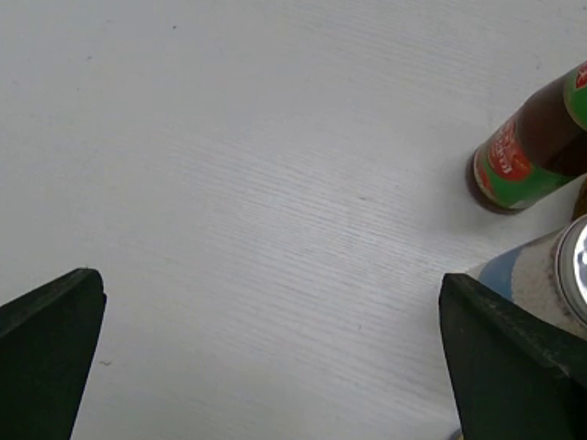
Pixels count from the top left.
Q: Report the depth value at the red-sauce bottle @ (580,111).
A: 29.1 centimeters
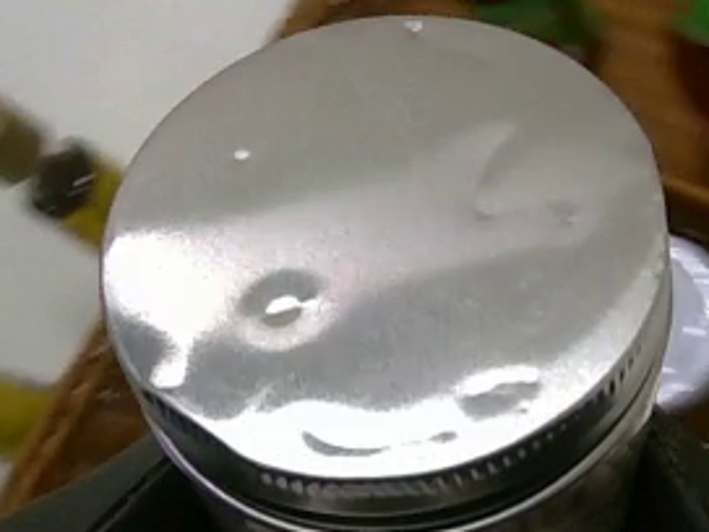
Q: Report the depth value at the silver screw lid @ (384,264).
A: 9.8 centimeters
